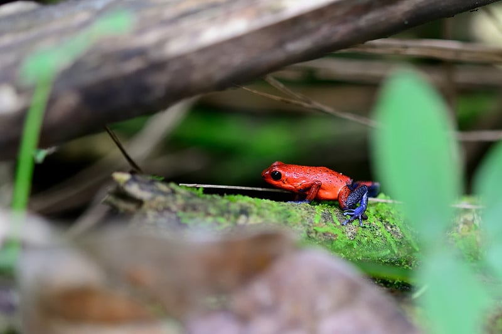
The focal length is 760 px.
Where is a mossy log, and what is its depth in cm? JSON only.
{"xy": [271, 213], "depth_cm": 14.3}
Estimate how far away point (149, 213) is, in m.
0.133
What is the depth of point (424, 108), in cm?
9.7
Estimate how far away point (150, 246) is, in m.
0.111
